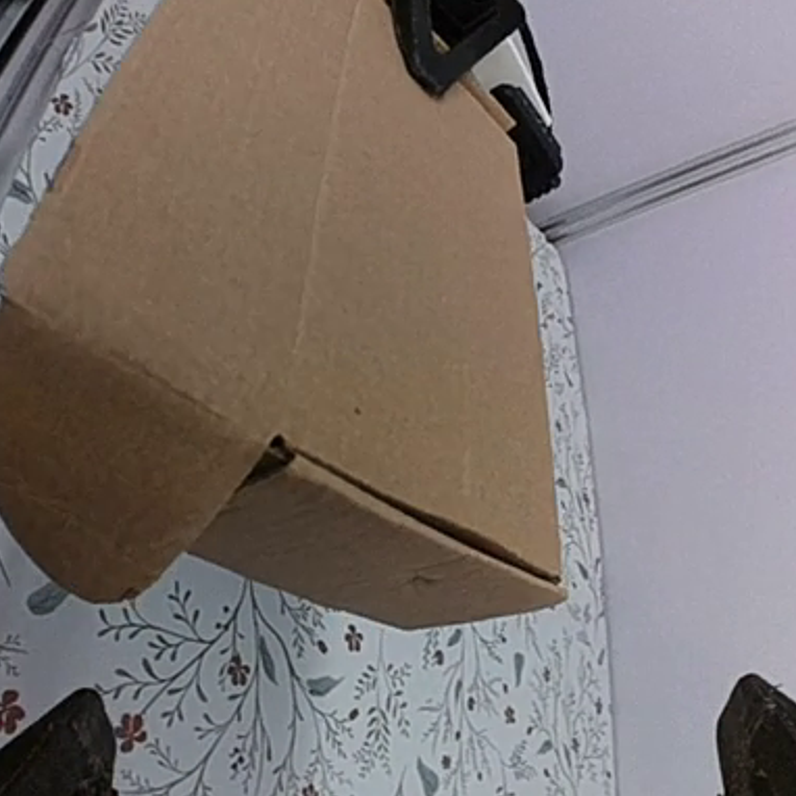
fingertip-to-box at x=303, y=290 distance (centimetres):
7.7
